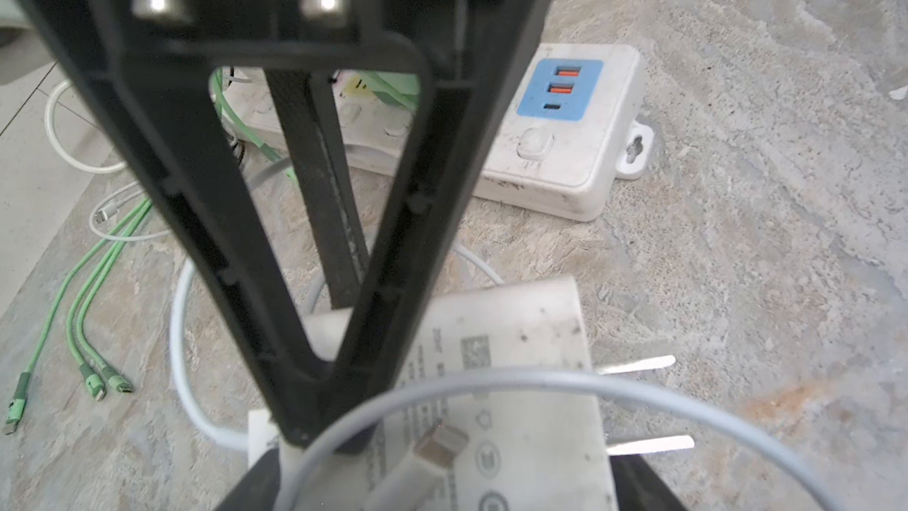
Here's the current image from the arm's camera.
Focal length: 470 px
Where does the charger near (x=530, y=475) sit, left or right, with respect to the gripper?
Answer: right
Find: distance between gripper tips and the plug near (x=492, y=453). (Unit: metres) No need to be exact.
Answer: 0.02
